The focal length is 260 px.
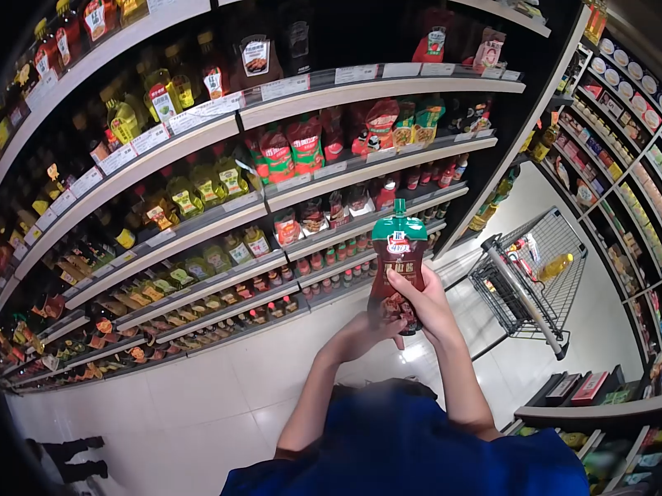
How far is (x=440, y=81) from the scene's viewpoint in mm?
468

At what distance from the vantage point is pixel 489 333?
4.926 ft

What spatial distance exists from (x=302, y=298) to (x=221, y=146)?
1.144 metres

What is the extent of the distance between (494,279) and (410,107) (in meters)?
0.858

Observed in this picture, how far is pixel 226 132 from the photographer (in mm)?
415

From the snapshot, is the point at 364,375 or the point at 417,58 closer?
the point at 417,58

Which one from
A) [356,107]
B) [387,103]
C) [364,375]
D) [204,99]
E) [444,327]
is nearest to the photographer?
[444,327]

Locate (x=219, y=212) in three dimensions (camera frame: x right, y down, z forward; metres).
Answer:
(-0.298, -0.091, 0.627)

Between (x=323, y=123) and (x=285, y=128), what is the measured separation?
101 mm

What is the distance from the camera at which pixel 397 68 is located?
44.0 centimetres

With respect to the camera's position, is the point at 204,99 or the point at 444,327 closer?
the point at 444,327

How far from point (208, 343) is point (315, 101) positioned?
1.557 meters

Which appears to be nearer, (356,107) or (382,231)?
(382,231)

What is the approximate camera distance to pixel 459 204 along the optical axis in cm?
122.9

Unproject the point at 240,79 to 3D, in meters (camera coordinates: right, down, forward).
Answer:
(-0.186, -0.320, 0.389)

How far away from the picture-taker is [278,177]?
0.631 metres

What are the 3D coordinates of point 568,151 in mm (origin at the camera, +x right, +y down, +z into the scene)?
(2859, -1195, 1907)

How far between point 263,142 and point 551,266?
153.9 cm

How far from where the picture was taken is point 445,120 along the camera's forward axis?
783 millimetres

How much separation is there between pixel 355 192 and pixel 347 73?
55.6 centimetres

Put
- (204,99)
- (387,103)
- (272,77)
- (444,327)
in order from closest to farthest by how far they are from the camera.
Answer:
(444,327)
(272,77)
(204,99)
(387,103)

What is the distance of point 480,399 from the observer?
32.4 centimetres

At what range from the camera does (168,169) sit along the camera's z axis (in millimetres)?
477
